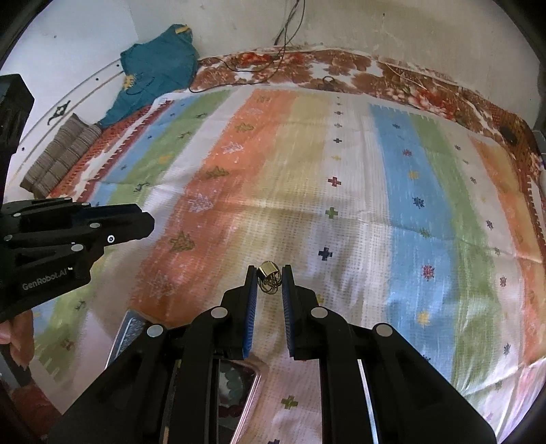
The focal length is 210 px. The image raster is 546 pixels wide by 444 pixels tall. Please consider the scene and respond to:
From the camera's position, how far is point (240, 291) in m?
0.095

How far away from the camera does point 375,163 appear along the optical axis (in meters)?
0.318

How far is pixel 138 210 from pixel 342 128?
1.278 ft

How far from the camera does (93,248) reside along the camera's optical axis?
82 millimetres

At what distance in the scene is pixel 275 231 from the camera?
0.267 metres

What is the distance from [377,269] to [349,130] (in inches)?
11.44

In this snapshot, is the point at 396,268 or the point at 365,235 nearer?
the point at 396,268

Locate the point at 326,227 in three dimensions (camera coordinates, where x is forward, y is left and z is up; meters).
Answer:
(0.260, -0.067, -0.006)

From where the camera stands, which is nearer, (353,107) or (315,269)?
(315,269)

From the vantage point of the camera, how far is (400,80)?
0.491 m

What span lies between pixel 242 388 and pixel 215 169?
1.063 feet

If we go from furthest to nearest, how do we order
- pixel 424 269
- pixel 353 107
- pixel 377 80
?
pixel 377 80 → pixel 353 107 → pixel 424 269

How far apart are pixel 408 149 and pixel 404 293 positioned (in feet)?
0.969

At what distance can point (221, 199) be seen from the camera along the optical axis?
30.6cm

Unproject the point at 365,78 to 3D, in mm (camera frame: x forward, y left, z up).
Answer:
(518, -304, 477)

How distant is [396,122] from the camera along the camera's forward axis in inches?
15.65

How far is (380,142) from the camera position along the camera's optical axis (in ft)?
1.155

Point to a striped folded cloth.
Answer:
(58,157)
